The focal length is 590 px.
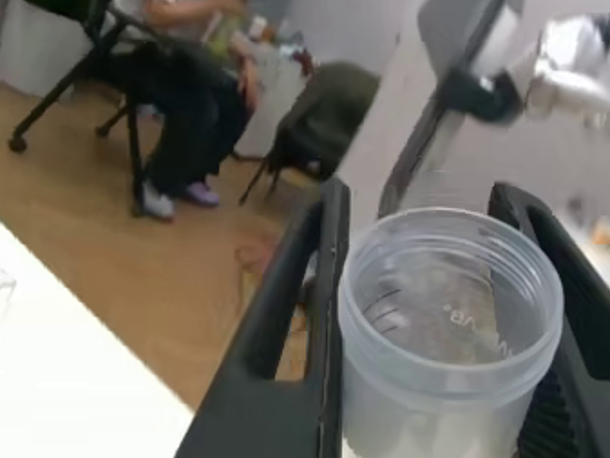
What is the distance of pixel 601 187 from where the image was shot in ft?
9.14

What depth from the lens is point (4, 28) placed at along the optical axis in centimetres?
289.2

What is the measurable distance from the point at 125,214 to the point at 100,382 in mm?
1908

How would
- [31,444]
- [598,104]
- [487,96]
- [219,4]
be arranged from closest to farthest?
[31,444] → [598,104] → [487,96] → [219,4]

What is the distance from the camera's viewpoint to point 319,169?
3.08m

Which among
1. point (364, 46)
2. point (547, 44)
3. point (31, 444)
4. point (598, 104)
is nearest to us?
point (31, 444)

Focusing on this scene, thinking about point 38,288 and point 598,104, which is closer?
point 38,288

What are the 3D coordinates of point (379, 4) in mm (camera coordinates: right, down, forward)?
(430, -1275, 3308)

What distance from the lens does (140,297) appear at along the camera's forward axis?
1.81 metres

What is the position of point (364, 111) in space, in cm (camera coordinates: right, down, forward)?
(29.8, -57.0, 283.9)

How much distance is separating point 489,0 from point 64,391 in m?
1.75

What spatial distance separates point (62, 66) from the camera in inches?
116.16

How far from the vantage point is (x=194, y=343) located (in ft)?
5.65

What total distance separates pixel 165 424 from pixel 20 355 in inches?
4.30

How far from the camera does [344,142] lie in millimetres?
2880

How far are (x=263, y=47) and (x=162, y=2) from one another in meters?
1.14

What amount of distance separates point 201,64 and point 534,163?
178.8 cm

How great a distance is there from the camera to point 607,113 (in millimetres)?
1277

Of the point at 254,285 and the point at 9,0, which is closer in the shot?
the point at 254,285

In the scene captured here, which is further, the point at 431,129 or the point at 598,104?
the point at 431,129

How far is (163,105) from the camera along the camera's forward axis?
2.19 m

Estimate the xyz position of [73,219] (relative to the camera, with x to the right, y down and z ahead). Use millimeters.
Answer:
(-772, -30, 2085)

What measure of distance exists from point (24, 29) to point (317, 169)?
1494mm
